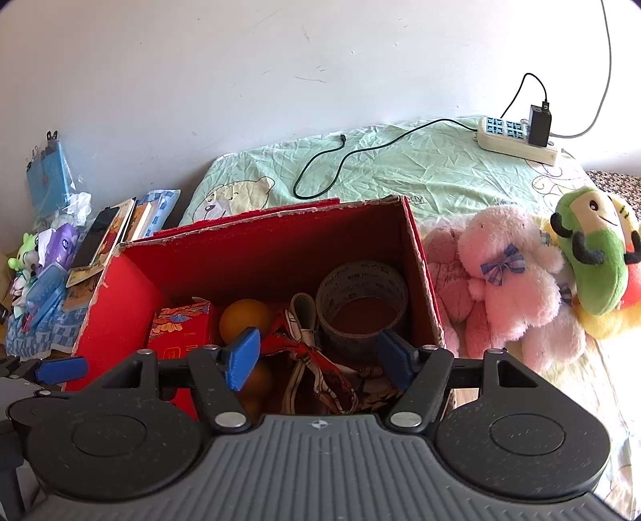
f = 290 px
Q: Find the distance between point (379,262) and the camera. Say it as you would aloud.
A: two hundred eighty-six millimetres
Q: Which would the camera see as farther away: point (515,154) or point (267,351)?
A: point (515,154)
Q: Point (90,286) from point (379,262), distance? Say it as you would aloud.
A: five hundred twenty-five millimetres
Q: Which one's further back, point (125,113) or point (246,21)?
A: point (125,113)
Q: Point (531,180): more than 800 millimetres from the lens or not? Write 1 for yes and 0 for no.
A: 0
Q: Is distance camera to point (90,286) smaller than 200 millimetres? Write 1 for yes and 0 for no.
A: 0
Q: Give me the direct distance from point (531,180) to point (267,351). Say it as you would aloud.
A: four hundred seventy-three millimetres
